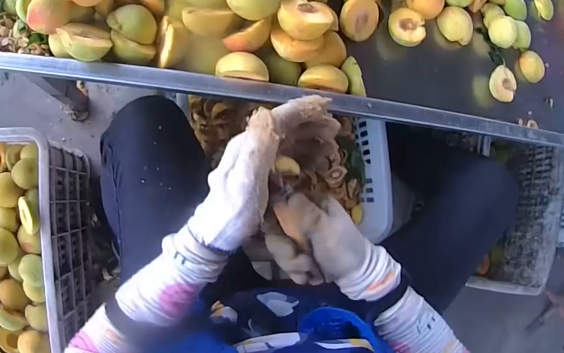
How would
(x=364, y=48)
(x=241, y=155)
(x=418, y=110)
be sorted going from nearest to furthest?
1. (x=241, y=155)
2. (x=418, y=110)
3. (x=364, y=48)

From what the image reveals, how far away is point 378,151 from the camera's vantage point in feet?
2.092

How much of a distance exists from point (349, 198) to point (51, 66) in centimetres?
55.4

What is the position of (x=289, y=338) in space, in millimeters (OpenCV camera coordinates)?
(16, 172, 366)

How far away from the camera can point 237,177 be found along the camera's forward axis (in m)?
0.284

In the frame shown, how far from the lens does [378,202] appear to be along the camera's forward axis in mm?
645

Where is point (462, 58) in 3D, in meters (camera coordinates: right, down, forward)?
(0.317, -0.178, 0.549)

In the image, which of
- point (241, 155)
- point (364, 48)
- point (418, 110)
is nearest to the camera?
point (241, 155)

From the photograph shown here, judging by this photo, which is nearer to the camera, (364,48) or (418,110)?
(418,110)

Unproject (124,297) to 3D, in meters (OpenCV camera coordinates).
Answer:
(-0.143, 0.122, 0.319)

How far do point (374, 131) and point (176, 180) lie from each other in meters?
0.376

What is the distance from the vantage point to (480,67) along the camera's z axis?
0.555 meters

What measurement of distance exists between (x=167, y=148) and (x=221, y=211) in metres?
0.157

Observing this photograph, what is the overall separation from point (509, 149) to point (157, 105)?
3.394 ft

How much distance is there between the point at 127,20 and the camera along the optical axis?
1.202ft

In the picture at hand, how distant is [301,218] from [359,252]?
2.66 inches

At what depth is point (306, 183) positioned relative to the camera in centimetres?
64.8

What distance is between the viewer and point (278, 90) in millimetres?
406

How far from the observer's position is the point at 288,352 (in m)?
0.349

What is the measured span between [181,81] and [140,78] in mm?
47

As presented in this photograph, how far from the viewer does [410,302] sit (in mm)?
361

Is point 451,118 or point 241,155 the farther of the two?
point 451,118
